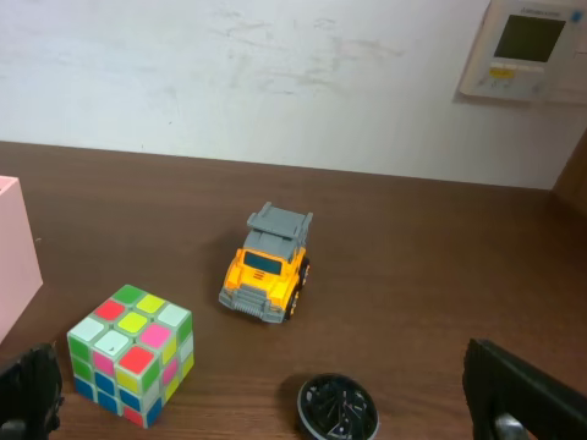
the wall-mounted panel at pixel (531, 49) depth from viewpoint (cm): 60
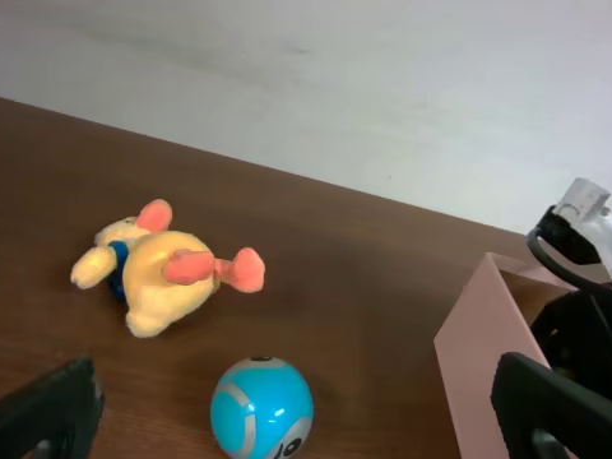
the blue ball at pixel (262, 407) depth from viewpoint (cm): 21
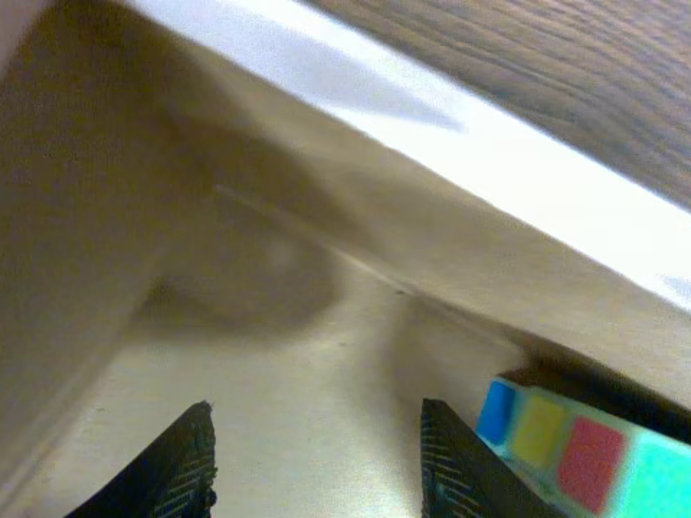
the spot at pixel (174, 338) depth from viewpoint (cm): 13
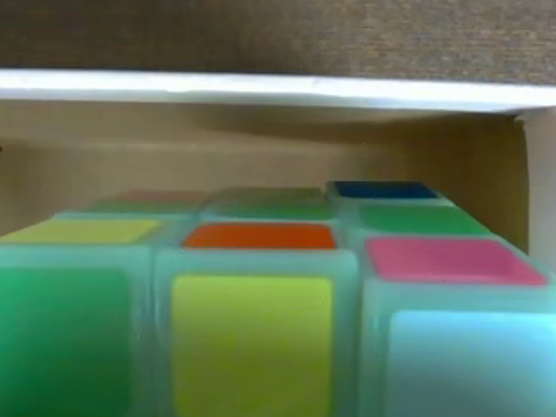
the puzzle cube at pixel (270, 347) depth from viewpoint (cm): 6
